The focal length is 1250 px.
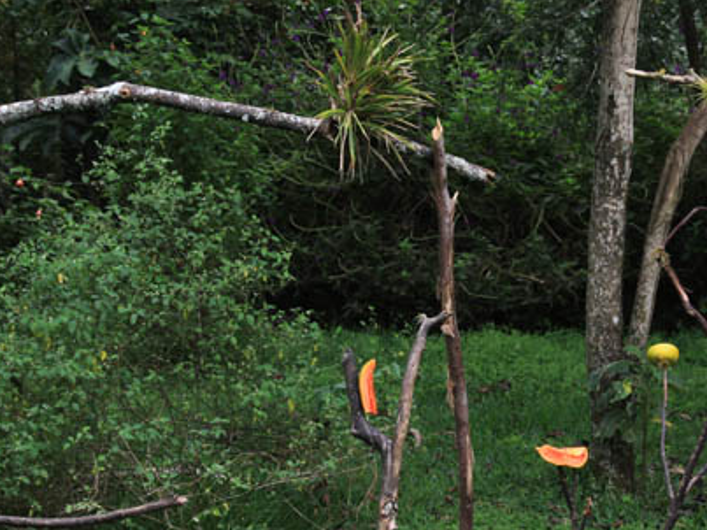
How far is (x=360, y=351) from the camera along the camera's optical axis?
8.12 metres

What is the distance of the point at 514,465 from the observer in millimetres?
5901

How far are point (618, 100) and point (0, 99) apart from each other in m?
6.11

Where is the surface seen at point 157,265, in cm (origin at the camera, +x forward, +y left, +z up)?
(516, 80, -1)

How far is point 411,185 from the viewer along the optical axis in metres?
9.37

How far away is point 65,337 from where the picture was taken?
4.94 meters

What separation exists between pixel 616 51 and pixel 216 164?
3509mm

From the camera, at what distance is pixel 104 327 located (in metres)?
4.97

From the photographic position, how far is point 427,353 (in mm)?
8305

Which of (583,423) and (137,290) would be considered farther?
(583,423)

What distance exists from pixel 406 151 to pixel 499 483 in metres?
1.85

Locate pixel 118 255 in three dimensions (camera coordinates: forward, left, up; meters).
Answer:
(4.98, 0.93, 0.04)

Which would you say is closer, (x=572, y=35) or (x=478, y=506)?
(x=478, y=506)

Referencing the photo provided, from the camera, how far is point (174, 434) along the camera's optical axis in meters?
4.78

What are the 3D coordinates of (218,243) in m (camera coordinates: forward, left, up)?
(5.40, 0.58, 0.09)

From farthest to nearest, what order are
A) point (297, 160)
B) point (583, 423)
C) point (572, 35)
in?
point (297, 160) → point (572, 35) → point (583, 423)

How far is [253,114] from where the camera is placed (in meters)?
3.91

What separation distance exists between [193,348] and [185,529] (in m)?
0.81

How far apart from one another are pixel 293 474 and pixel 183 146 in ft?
12.2

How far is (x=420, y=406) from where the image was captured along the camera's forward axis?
277 inches

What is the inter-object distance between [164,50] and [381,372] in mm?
4017

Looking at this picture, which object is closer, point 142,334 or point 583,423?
point 142,334

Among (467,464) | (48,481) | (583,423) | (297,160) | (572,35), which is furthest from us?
(297,160)
